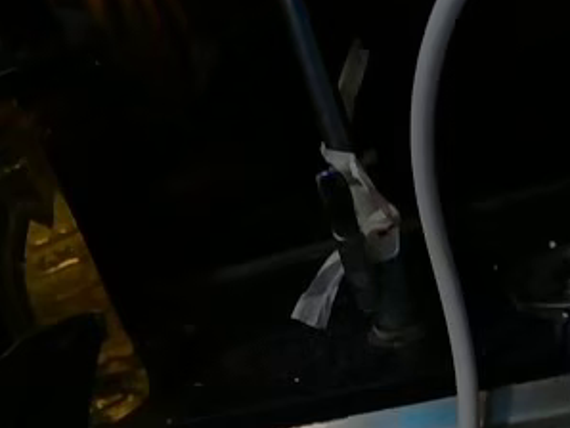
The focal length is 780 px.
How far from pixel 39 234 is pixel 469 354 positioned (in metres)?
0.26

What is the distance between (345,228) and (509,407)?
0.12 meters

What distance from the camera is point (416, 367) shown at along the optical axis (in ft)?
1.40

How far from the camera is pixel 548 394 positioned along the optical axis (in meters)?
0.39

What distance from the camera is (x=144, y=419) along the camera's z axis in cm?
47.7

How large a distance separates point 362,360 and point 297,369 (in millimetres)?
41

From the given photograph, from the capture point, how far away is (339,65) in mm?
450

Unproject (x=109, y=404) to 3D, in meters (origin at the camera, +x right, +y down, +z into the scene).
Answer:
(-0.112, 0.121, 0.486)

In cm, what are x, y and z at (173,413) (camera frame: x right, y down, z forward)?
(-6.9, 12.3, 47.2)

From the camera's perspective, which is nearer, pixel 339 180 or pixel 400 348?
pixel 339 180

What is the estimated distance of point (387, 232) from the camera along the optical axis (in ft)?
1.27

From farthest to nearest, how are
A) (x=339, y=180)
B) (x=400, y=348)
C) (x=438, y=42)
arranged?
(x=400, y=348) → (x=339, y=180) → (x=438, y=42)

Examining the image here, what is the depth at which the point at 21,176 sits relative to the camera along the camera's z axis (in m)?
0.45

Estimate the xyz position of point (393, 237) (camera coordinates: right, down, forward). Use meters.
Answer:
(0.055, 0.012, 0.389)

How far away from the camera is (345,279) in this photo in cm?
40.4

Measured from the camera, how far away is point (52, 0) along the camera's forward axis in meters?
0.48

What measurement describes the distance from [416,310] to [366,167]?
87 mm

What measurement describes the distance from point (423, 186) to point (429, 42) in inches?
2.80

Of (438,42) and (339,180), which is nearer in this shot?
(438,42)

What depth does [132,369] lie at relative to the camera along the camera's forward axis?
0.49 metres

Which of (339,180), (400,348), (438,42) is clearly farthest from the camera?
(400,348)

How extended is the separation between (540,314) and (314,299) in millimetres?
125
